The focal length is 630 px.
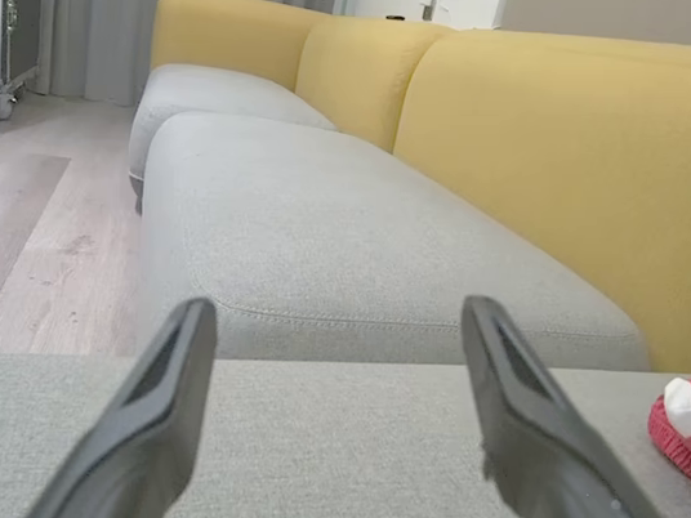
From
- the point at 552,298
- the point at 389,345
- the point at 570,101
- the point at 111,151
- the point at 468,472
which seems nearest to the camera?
the point at 468,472

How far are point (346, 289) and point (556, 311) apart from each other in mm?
257

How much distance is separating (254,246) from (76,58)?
2.993 m

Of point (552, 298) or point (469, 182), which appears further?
point (469, 182)

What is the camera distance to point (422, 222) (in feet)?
2.824

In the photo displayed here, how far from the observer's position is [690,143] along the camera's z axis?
2.593 feet

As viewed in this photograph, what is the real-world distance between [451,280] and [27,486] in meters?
0.514

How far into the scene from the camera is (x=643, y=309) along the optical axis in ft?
2.679

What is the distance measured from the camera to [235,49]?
8.599ft

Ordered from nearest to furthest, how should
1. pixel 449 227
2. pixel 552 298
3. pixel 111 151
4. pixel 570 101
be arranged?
1. pixel 552 298
2. pixel 449 227
3. pixel 570 101
4. pixel 111 151

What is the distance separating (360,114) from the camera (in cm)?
186.8

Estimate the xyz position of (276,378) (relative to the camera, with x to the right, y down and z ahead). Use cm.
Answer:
(-4.3, 7.6, 39.8)

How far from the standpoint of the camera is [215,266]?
645 mm

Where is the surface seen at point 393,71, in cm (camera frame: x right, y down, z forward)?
(13.0, -50.3, 170.0)

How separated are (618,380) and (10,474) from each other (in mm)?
441

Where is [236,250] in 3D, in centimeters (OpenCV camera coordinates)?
(-11.5, -0.9, 66.7)

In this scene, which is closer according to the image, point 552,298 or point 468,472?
point 468,472

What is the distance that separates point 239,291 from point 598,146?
619mm

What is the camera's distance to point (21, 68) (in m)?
2.589

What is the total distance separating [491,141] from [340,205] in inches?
19.77

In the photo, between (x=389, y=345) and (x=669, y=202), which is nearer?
(x=389, y=345)

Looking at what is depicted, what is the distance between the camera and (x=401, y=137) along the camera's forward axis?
1.654m

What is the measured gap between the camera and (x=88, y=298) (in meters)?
1.227
